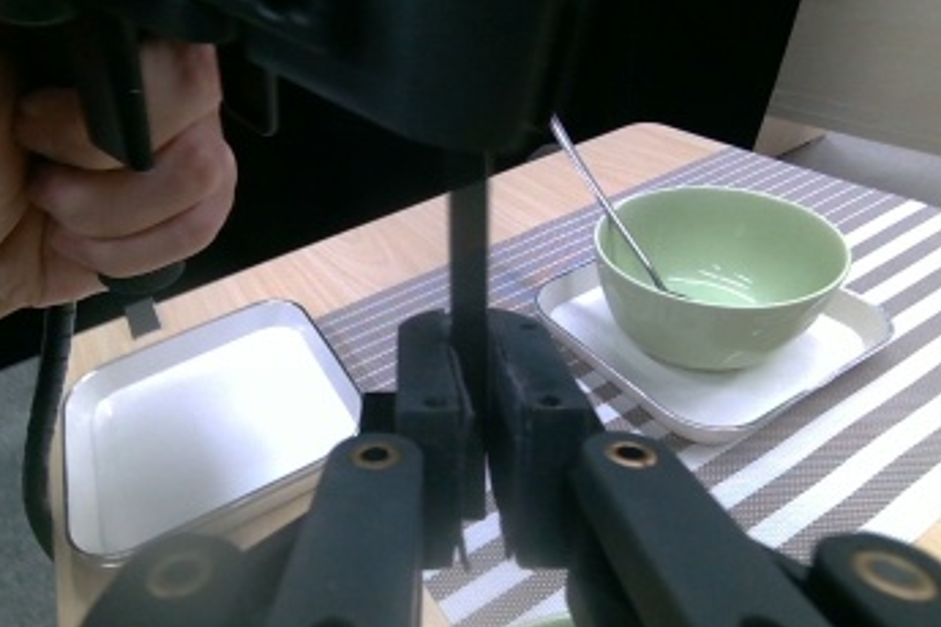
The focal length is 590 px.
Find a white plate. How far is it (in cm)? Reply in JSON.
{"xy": [208, 421], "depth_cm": 34.3}
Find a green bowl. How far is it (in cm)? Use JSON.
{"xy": [748, 254], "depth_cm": 34.6}
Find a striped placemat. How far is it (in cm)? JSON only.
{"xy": [871, 456], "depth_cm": 27.2}
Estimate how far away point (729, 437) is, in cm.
28.2
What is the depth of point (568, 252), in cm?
44.2
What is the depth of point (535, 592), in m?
0.244
